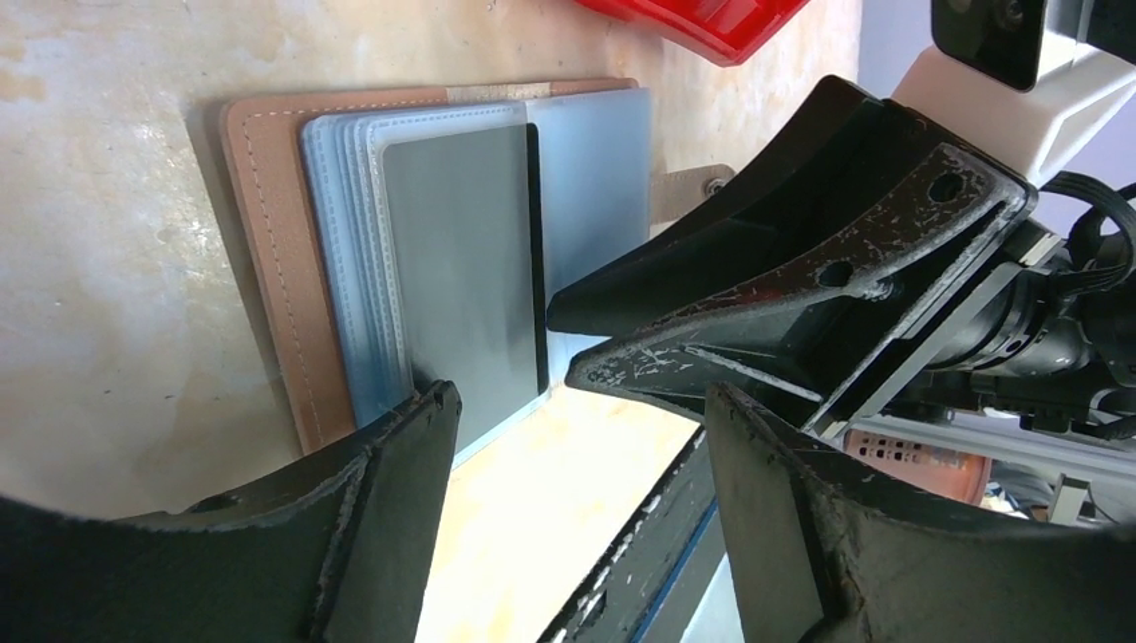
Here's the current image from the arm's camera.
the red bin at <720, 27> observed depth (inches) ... 8
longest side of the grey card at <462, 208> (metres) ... 0.09
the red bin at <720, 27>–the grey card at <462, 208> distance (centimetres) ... 13
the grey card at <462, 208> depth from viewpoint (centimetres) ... 15
